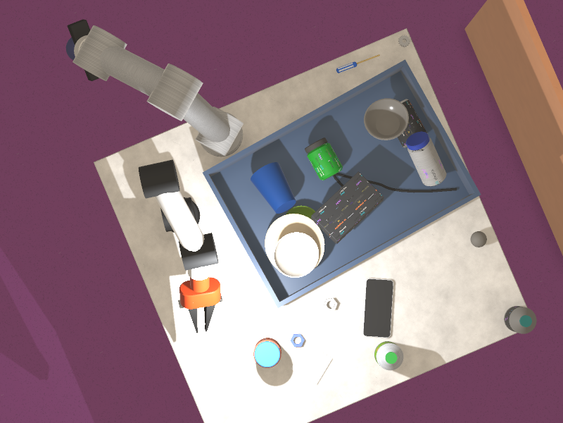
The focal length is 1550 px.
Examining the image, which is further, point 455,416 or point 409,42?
point 455,416

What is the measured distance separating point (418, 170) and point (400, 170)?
8.5 centimetres

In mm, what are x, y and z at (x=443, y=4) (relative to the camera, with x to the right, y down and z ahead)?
(514, -658, 4930)

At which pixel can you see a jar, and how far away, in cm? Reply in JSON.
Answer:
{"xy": [426, 158], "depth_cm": 399.6}

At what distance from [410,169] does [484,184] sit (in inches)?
33.73

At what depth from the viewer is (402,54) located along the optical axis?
4.123m

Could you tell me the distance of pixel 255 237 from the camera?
4106mm

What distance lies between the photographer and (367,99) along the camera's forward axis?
4116 millimetres

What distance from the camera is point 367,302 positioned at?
161.20 inches

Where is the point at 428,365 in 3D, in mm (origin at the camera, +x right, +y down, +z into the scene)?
(388, 407, 4097)

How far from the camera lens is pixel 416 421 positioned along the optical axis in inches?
192.49

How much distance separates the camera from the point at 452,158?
4.051 meters

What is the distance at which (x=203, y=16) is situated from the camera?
4.930 m

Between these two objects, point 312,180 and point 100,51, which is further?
point 312,180

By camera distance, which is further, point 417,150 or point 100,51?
point 417,150

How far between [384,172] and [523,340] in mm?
1059

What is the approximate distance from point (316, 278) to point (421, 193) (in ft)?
1.177

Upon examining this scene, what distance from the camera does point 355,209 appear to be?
400.5 cm
